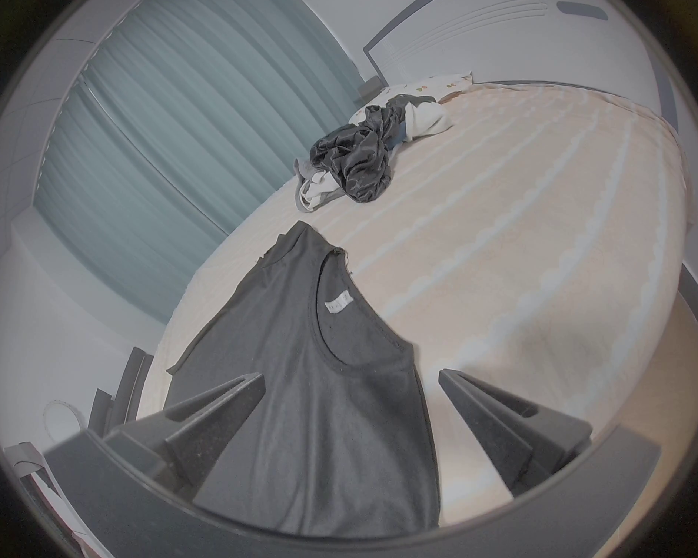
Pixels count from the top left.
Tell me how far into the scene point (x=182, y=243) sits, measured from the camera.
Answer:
55.5 in
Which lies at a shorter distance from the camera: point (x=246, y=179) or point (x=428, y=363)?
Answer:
point (x=428, y=363)
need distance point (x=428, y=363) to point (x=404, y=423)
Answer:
1.8 in
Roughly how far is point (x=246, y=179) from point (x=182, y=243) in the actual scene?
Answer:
34.3 in
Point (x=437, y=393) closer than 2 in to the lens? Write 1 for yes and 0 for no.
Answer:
0
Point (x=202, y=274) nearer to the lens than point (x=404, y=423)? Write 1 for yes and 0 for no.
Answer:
0
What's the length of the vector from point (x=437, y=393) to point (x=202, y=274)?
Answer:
50.8 in
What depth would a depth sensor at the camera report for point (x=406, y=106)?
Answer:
13.2 in
